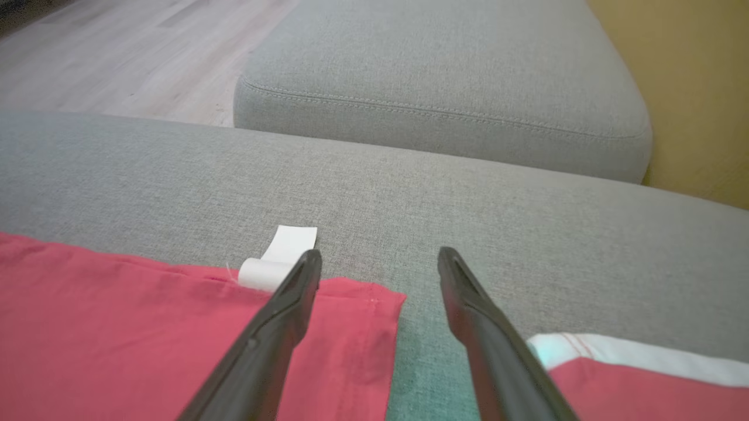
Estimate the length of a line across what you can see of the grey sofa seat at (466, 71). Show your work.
Actual span: about 49.6 cm
Edges: (263, 43), (639, 95)
Span in pixels = sqrt((639 - 263)^2 + (95 - 43)^2) = 380 px
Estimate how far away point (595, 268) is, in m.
0.169
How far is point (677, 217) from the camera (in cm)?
21.1
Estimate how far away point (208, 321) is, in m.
0.133
